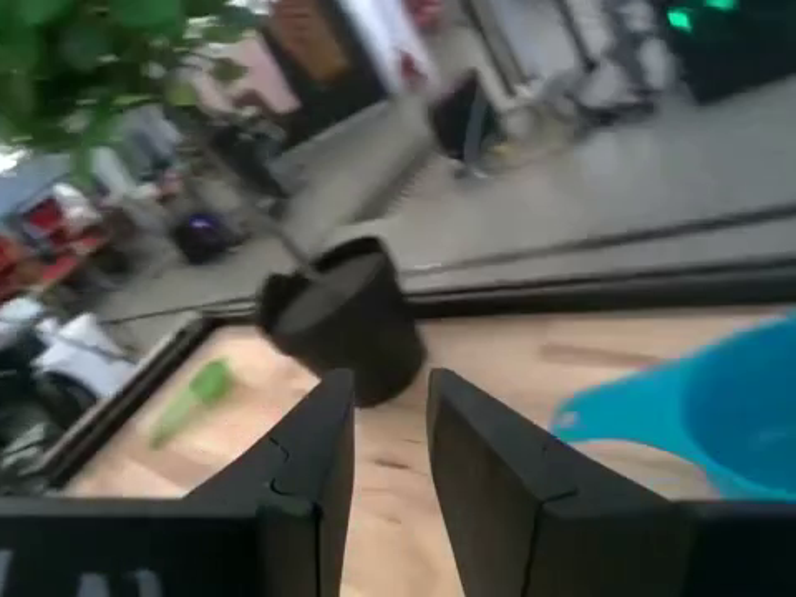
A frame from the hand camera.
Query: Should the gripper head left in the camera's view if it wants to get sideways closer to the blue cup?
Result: no
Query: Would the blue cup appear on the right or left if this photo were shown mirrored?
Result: left
